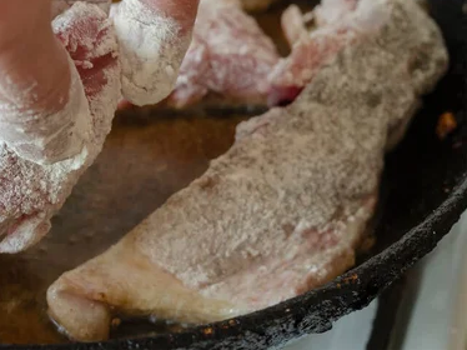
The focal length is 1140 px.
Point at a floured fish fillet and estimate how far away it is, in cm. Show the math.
Pixel: (272, 183)
Endpoints: (74, 336), (437, 29)
Size in pixels = sqrt((437 - 74)^2 + (336 - 29)^2) = 475 px
Actual size: about 12.0 cm
Depth = focal length * actual size / size in pixels = 1140 * 12.0 / 475 = 28.8 cm
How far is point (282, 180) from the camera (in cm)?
29.1
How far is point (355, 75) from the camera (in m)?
0.316
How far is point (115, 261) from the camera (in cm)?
28.0
